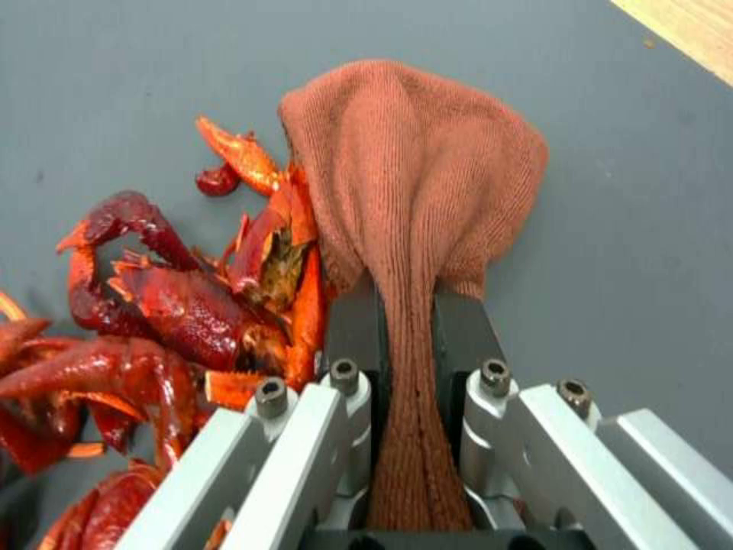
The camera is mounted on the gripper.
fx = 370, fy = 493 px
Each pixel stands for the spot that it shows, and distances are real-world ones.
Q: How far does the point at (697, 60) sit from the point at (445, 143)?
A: It's about 19.7 cm.
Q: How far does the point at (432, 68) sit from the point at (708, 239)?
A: It's about 14.9 cm.
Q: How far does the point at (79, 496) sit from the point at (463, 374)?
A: It's about 12.8 cm.
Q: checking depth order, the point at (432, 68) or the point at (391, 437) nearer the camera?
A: The point at (391, 437), I think.
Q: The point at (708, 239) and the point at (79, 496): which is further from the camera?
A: The point at (708, 239) is further.
